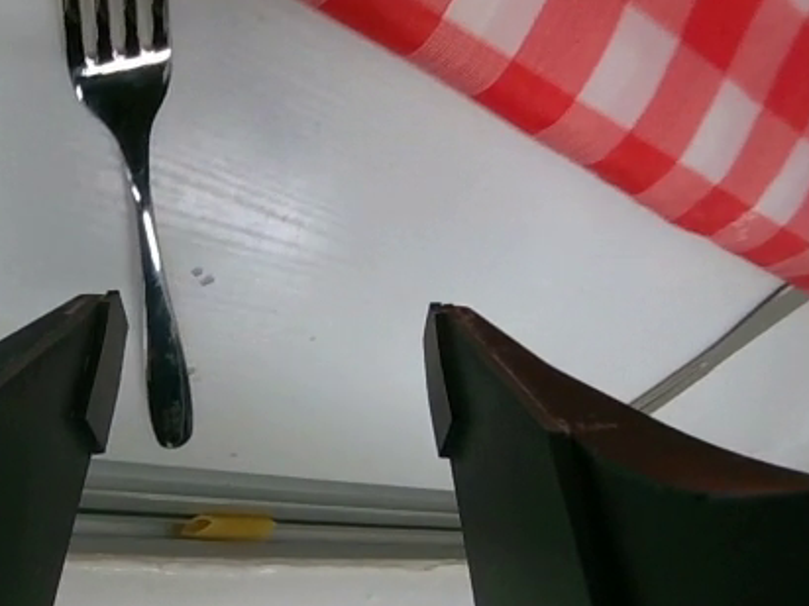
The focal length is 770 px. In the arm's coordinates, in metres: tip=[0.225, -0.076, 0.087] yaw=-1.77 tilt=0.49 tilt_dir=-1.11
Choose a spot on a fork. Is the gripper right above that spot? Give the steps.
Fork: pixel (118, 85)
Where the gripper would land: (165, 136)
Gap right in the image ≈ -0.012 m
Gap up in the image ≈ 0.017 m
Image right, in the arm's axes = (cos(yaw), sin(yaw)) = (cos(-1.77), sin(-1.77)) = (-0.198, -0.980)
Image up, in the arm's axes = (-sin(yaw), cos(yaw)) = (0.980, -0.198)
Move = gap right × image right + gap up × image up = -0.012 × (-0.198, -0.980) + 0.017 × (0.980, -0.198) = (0.019, 0.008) m
New position = tip + move = (0.225, -0.076) + (0.019, 0.008) = (0.244, -0.068) m
Length of the move = √(0.019² + 0.008²) = 0.021 m
Lined up (within 0.02 m)? 0.021 ≥ 0.02, so no
